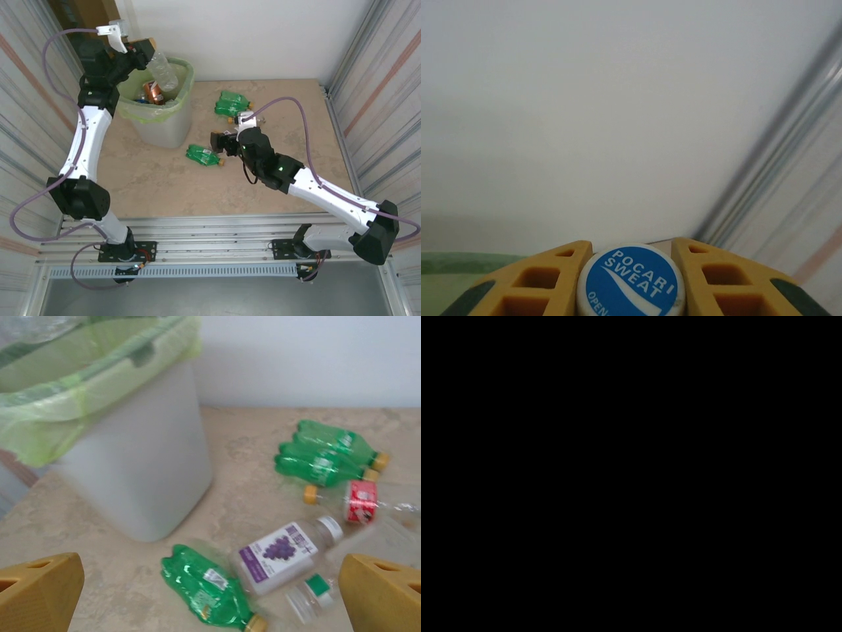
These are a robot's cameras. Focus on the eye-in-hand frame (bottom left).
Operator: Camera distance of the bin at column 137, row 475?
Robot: Around 326 millimetres.
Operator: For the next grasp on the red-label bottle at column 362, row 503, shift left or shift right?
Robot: Hmm, right.
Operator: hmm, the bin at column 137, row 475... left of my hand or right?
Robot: The bin at column 137, row 475? left.
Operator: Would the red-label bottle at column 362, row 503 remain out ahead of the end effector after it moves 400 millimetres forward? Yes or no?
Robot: no
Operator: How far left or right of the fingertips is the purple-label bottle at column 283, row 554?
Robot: Something like 96 millimetres right.
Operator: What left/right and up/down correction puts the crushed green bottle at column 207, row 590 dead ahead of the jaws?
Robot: 5 millimetres left and 215 millimetres down should do it.
